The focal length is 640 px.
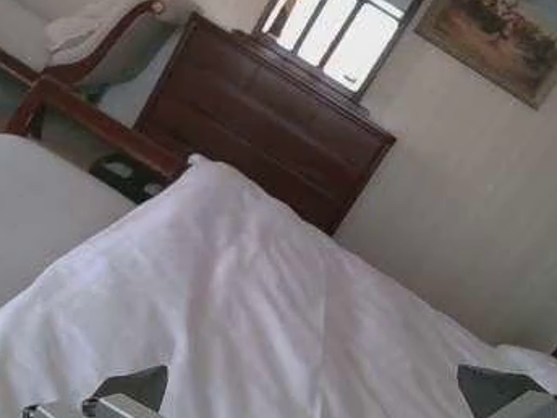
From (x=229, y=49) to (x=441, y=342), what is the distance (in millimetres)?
2095

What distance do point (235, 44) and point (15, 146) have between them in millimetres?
1751

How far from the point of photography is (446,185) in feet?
12.030

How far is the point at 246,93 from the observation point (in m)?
3.190

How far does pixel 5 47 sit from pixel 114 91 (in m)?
0.654

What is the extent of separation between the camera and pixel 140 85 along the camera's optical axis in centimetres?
347.3

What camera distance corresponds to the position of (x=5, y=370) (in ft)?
1.970

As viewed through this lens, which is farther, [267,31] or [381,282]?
[267,31]

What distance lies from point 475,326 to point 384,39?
1.764 m

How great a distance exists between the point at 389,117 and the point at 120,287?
2930 mm

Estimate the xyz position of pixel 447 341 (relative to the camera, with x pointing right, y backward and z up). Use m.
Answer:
(0.411, -1.534, -0.320)

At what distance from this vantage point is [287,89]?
317.3 cm

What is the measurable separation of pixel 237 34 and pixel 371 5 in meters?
0.800

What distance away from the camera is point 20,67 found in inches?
117.49

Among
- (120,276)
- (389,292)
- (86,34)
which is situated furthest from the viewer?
(86,34)

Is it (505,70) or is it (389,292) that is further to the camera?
(505,70)

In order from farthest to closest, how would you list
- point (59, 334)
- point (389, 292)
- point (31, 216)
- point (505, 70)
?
point (505, 70), point (389, 292), point (31, 216), point (59, 334)

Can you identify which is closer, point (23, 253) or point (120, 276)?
point (120, 276)

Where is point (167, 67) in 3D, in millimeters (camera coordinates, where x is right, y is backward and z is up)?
(-550, -3197, 704)

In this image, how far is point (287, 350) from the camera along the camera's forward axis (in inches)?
38.15

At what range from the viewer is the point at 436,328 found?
1.578m

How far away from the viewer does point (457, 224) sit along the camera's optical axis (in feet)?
12.160

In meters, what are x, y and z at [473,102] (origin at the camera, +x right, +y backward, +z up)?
(1.086, -3.562, 0.590)
